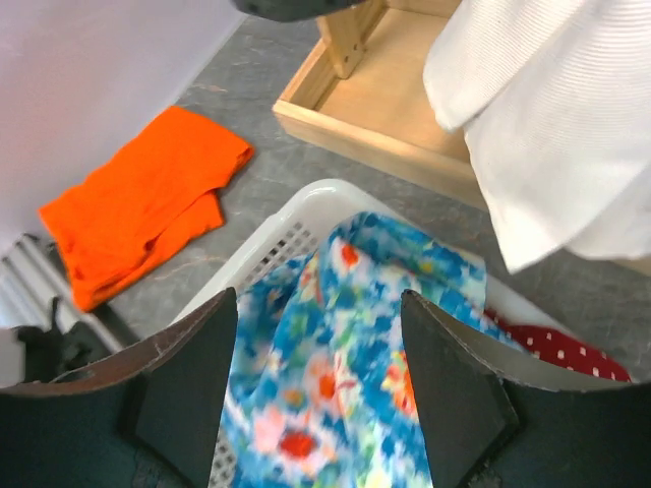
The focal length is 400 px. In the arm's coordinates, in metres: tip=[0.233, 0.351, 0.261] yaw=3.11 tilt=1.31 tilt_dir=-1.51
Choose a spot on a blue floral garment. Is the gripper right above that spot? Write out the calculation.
Blue floral garment: pixel (319, 407)
Going straight down, the gripper lands at: (374, 345)
Gap right in the image ≈ -0.034 m
Gap up in the image ≈ -0.033 m
Image right, in the arm's axes = (cos(yaw), sin(yaw)) = (cos(3.11), sin(3.11)) = (-1.000, 0.032)
Image up, in the arm's axes = (-sin(yaw), cos(yaw)) = (-0.032, -1.000)
Move = gap right * image right + gap up * image up = -0.034 * (-1.000, 0.032) + (-0.033) * (-0.032, -1.000) = (0.035, 0.032) m
New position = tip + move = (0.233, 0.351) + (0.035, 0.032) = (0.268, 0.383) m
Length of the move = sqrt(0.035^2 + 0.032^2) = 0.047 m
Lined up (within 0.02 m)? 0.047 >= 0.02, so no
